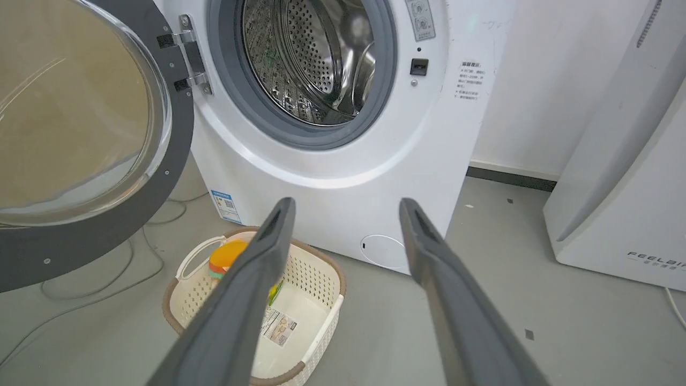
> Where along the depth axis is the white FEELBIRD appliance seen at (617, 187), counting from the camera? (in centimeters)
50.4
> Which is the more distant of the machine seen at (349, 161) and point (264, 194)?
point (264, 194)
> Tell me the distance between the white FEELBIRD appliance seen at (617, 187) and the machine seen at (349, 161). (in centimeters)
53.8
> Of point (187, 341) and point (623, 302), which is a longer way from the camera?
point (623, 302)
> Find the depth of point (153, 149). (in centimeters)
46.5
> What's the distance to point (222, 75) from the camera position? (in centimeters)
50.6
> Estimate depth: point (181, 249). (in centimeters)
75.3
